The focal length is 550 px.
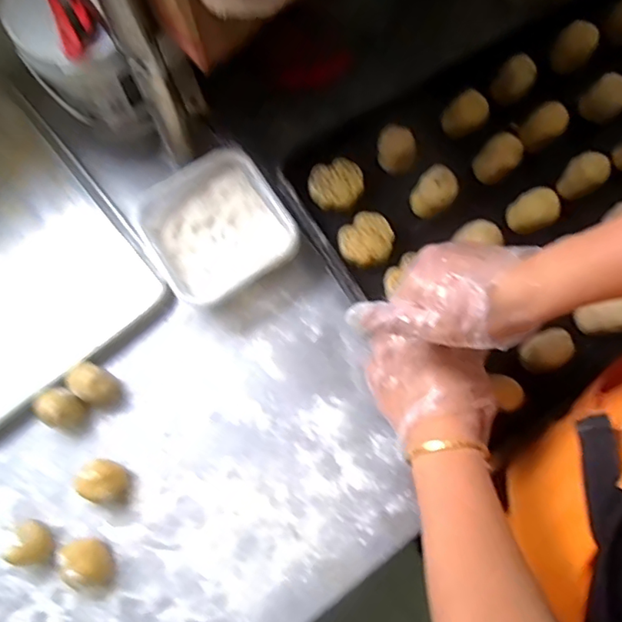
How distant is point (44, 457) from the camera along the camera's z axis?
2.056 feet

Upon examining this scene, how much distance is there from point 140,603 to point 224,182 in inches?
19.44

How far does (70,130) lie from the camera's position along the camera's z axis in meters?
0.748

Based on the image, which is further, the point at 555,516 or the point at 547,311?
the point at 555,516

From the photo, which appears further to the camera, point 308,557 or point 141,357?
point 141,357

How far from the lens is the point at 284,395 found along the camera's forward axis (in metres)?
0.649

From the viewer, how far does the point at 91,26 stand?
1.930 ft

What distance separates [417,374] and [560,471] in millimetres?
155

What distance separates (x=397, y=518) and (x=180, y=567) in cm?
24.7

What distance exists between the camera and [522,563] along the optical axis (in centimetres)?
36.8

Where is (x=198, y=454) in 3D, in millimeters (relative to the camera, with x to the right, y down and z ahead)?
(-131, 167, 632)

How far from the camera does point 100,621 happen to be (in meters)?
0.576

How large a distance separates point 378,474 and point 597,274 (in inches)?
13.80

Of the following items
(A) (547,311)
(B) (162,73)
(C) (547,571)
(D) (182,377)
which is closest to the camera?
(A) (547,311)

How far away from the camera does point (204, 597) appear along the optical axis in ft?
1.914

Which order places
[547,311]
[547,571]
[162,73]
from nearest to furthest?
[547,311] → [547,571] → [162,73]

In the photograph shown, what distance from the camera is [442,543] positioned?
38.1cm

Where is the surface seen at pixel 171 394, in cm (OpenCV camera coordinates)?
(-16.7, 10.0, 65.3)

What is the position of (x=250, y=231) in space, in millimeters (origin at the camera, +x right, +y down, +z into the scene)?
(-74, -96, 675)

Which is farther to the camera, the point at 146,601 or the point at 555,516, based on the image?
the point at 146,601

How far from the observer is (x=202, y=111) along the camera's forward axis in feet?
2.470

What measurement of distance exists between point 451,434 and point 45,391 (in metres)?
0.445

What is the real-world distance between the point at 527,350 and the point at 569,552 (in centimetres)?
20.2
